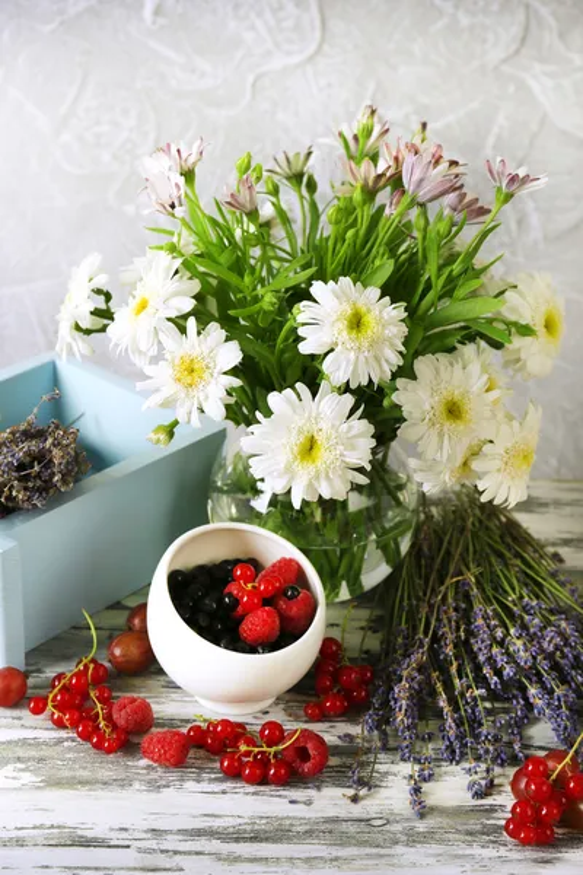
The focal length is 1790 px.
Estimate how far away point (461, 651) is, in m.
0.958
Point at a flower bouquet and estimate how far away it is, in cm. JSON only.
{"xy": [334, 339], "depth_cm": 89.1}
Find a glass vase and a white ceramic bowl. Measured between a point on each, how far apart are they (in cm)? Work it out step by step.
Glass vase: pixel (330, 524), depth ≈ 98.0 cm
White ceramic bowl: pixel (212, 659), depth ≈ 90.6 cm
Gap across the image ≈ 8.9 cm
Depth gap = 98.0 - 90.6 = 7.4 cm
Straight-line distance = sqrt(gap across the image^2 + depth gap^2) = sqrt(8.9^2 + 7.4^2) = 11.6 cm
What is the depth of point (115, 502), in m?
0.993
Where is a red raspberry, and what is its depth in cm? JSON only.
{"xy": [305, 753], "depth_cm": 91.0}
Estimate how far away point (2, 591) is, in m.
0.929
